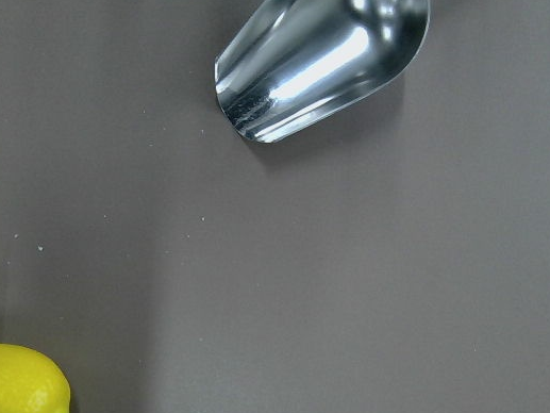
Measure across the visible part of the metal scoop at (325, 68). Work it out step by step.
True size ≈ 12.6 cm
Edges: (215, 68), (404, 68)
Size in the image = 404 − 215 = 189 px
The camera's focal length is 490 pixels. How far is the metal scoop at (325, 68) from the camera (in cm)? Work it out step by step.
Distance from the camera = focal length × true size ÷ size in the image = 490 × 12.6 ÷ 189 = 32.7 cm
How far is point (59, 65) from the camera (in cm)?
35.5
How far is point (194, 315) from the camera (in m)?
0.357
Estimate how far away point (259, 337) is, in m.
0.357
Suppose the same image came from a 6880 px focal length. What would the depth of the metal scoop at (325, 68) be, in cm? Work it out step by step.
Distance from the camera = focal length × true size ÷ size in the image = 6880 × 12.6 ÷ 189 = 458.7 cm
